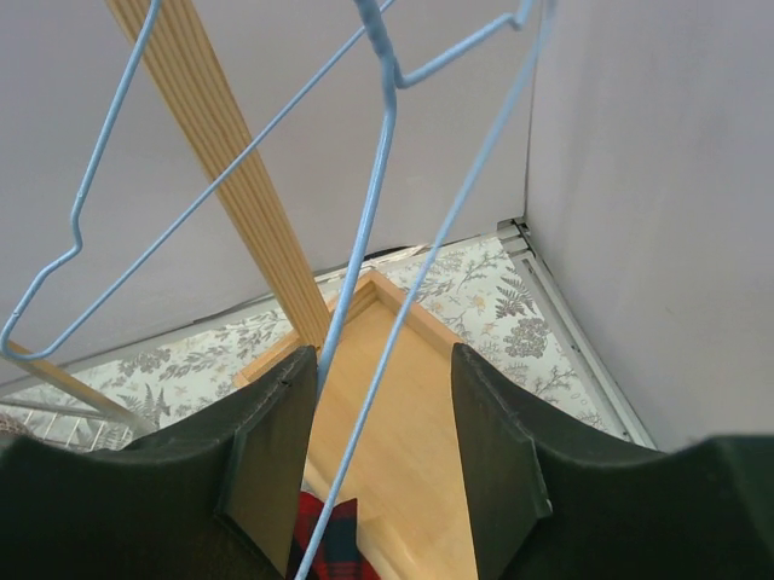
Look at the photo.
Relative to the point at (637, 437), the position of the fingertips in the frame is higher.
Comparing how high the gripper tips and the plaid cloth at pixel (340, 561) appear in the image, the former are higher.
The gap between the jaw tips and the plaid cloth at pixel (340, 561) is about 323 millimeters.
